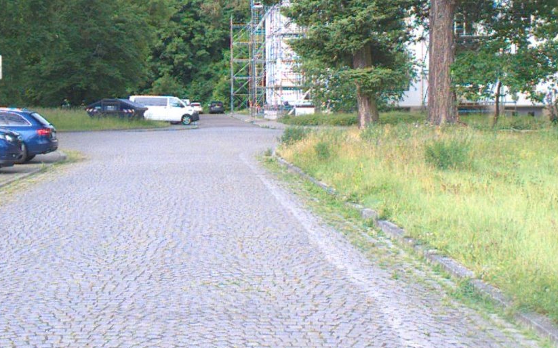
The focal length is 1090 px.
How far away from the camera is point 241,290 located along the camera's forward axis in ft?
29.4

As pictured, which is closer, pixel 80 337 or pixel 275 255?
pixel 80 337

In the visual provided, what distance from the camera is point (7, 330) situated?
716cm

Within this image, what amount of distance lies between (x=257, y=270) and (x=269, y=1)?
96.6 feet

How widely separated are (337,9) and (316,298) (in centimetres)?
2893

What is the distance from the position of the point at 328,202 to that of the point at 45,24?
64213 millimetres

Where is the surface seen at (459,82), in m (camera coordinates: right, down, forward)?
(5.88, -2.86, 36.05)

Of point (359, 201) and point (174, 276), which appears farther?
point (359, 201)

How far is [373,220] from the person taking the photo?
14308 millimetres

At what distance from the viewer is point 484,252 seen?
33.1 ft

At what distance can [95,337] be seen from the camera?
696 centimetres

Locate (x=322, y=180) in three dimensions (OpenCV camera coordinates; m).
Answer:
(0.81, 0.11, 20.74)

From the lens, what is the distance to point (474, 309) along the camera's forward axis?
835 centimetres

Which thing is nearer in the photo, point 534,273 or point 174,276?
point 534,273

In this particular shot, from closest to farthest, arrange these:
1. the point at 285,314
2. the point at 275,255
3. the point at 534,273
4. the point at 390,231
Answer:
1. the point at 285,314
2. the point at 534,273
3. the point at 275,255
4. the point at 390,231

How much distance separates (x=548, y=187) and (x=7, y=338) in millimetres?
11419

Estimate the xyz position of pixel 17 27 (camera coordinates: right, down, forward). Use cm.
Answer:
(-1875, -1004, 7739)

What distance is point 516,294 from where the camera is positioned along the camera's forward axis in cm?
815

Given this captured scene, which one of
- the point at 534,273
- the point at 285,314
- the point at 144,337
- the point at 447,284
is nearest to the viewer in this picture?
the point at 144,337

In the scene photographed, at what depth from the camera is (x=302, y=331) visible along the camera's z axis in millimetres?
7279

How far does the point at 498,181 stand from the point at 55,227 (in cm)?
764

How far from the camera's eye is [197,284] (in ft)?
30.2

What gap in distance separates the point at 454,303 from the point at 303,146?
68.2 ft
